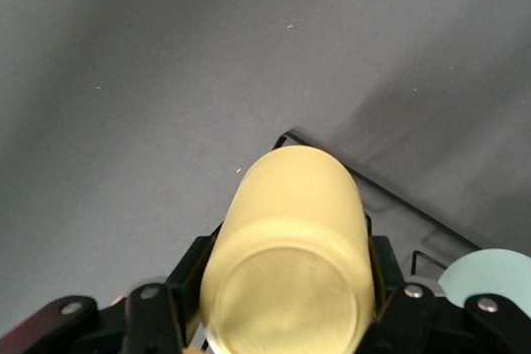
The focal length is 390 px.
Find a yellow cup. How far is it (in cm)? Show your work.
Location: (288, 283)
Edges: (212, 253), (368, 253)
Size in the image = 368 - 212 = 156 px
Physical size ≈ 5.4 cm
Distance = focal length · physical size / size in the image = 390 · 5.4 / 156 = 13.5 cm
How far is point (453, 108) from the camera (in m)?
0.296
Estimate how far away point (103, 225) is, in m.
0.362
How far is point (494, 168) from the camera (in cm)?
29.7
